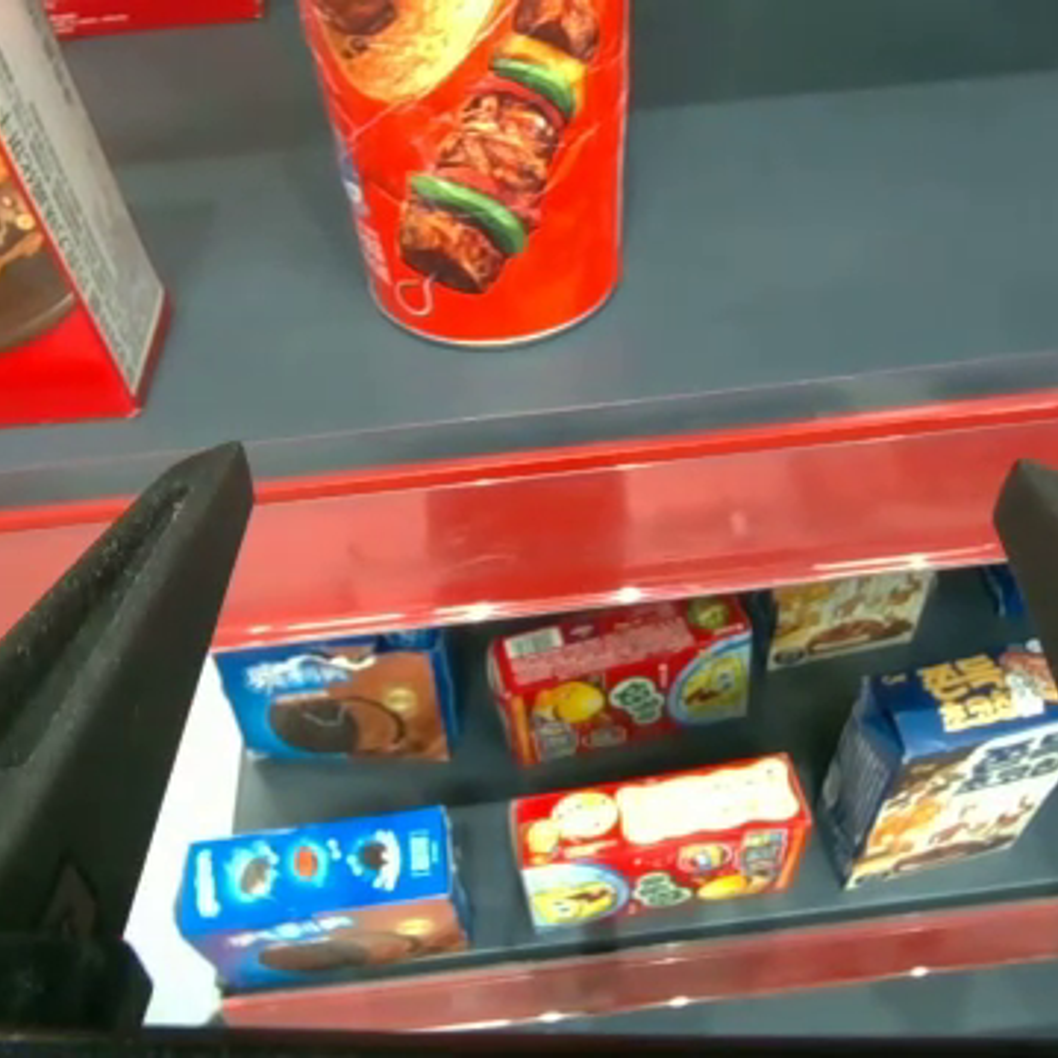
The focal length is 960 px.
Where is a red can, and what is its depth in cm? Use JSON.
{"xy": [471, 83], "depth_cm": 18.2}
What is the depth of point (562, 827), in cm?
46.8
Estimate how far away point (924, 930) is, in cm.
51.5
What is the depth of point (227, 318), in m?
0.24
